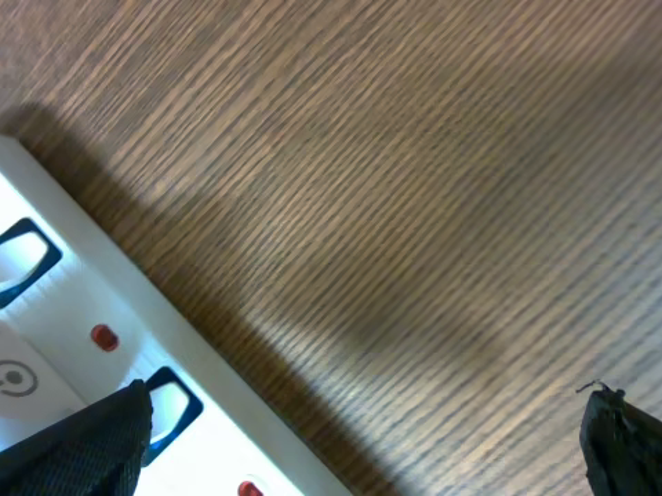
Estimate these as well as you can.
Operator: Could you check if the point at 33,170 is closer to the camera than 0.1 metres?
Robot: nope
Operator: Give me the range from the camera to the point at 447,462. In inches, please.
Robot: 4.7
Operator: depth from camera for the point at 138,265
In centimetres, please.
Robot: 13.6
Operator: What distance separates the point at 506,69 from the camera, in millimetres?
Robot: 111
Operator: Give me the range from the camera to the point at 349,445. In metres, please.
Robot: 0.125
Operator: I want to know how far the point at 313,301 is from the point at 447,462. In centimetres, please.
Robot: 5.7
